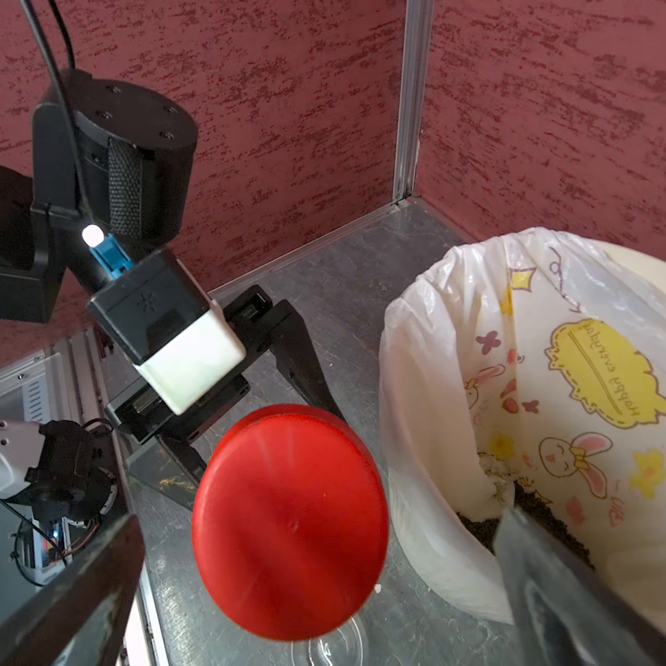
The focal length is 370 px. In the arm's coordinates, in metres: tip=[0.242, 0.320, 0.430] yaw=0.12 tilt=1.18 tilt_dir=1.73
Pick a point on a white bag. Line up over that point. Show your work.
White bag: at (598, 404)
Spot straight below the gripper: (327, 565)
Offset right in the picture: about 0.229 m
Offset up in the picture: about 0.148 m
Picture right, in the arm's axes = (cos(yaw), sin(yaw)) = (cos(0.12), sin(0.12)) = (0.993, 0.120)
Picture up, in the arm's axes = (-sin(yaw), cos(yaw)) = (-0.120, 0.993)
Move = offset right * picture right + offset up * picture up = 0.229 * (0.993, 0.120) + 0.148 * (-0.120, 0.993) = (0.210, 0.174) m
Target = tip + move = (0.242, 0.320) + (0.210, 0.174) = (0.452, 0.494) m
Length of the move = sqrt(0.210^2 + 0.174^2) = 0.273 m
Already lined up (within 0.02 m)? 0.273 >= 0.02, so no
